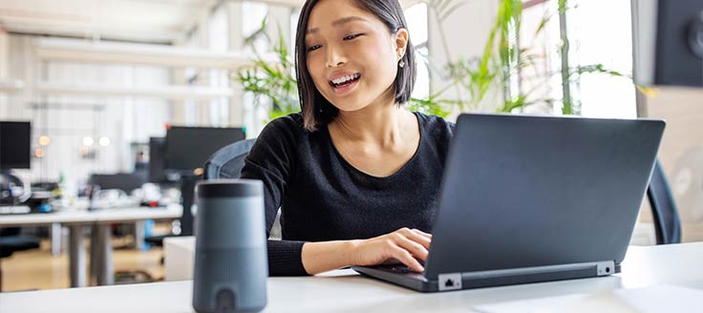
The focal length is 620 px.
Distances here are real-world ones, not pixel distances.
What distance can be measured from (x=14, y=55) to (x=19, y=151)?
835cm

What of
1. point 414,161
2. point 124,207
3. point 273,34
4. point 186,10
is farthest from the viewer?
point 186,10

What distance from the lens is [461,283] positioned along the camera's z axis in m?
0.88

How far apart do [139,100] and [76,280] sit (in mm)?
8963

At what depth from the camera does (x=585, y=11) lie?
3650 millimetres

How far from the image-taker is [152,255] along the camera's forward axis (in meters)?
7.45

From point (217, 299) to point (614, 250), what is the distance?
0.66 metres

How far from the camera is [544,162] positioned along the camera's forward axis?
0.83 metres

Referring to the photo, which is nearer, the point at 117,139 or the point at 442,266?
the point at 442,266

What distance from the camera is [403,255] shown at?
968mm

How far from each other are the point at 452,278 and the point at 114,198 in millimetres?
4530

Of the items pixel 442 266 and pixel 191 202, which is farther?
pixel 191 202

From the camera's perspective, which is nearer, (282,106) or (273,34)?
(282,106)

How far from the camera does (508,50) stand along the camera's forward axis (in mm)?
2451

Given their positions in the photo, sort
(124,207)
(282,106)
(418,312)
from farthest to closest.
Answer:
(124,207) > (282,106) > (418,312)

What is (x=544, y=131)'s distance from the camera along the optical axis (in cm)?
81

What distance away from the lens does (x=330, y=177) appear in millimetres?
1356

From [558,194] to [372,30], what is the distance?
0.62 meters

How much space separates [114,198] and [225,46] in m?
5.50

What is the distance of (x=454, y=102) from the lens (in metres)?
2.47

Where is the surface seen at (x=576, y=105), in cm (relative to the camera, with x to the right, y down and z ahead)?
(95, -22, 261)

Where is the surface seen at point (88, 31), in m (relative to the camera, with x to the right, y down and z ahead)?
(-4.77, -2.26, 11.22)

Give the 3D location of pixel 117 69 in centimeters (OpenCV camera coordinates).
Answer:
(-464, -174, 1229)
